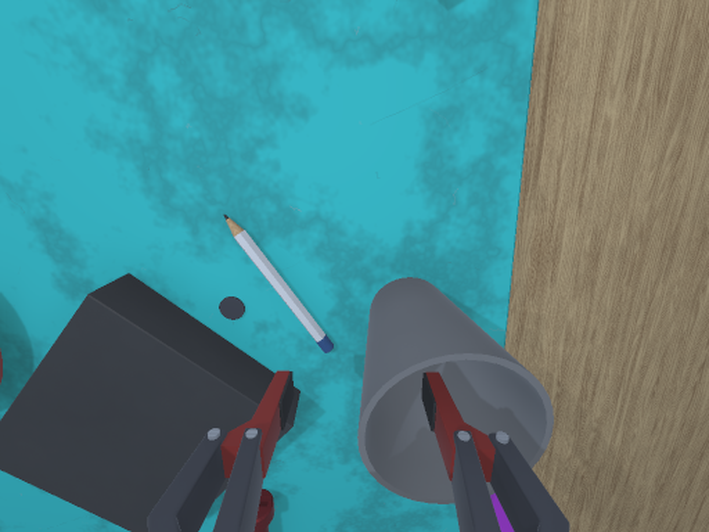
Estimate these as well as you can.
3D distance between the coin at pixel <231, 308> and the pencil at pixel <280, 286>: 4.6 cm
camera depth of the pencil at pixel <280, 286>: 22.1 cm
the cup at pixel <474, 387> camera range: 18.4 cm
est. distance the cup at pixel <474, 387> to the box at pixel <128, 403>: 23.4 cm
